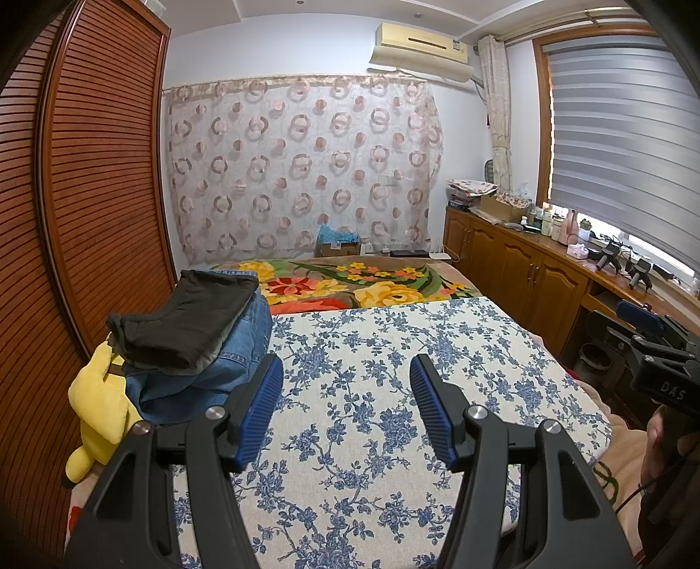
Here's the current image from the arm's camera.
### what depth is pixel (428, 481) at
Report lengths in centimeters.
It's about 23.4 centimeters away.

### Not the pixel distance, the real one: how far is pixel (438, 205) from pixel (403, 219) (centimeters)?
It's about 38.4 centimeters.

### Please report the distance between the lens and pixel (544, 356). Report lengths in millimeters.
406 millimeters from the camera.

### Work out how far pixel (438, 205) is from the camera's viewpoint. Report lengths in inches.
About 87.8 inches from the camera.

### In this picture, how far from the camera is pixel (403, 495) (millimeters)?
Depth: 222 millimeters.

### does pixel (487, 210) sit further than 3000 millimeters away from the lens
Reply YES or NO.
NO

